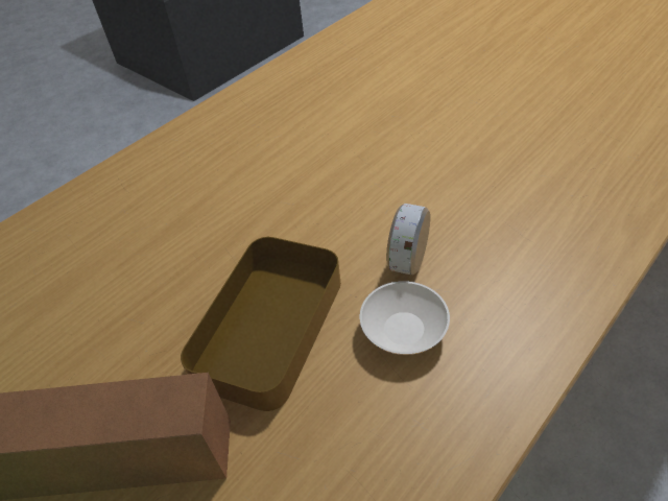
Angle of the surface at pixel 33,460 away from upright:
0°
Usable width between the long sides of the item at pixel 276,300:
11.8 centimetres
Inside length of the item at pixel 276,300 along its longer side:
20.3 centimetres
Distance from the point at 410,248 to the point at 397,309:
7.5 centimetres
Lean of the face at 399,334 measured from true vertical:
90°
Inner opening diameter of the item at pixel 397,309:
9.6 centimetres
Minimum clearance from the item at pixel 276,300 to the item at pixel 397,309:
4.3 centimetres
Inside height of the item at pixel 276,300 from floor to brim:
3.9 centimetres
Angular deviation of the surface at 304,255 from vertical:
0°
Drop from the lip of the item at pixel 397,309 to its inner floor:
2.5 centimetres
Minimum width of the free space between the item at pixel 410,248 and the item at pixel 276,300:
5.8 centimetres
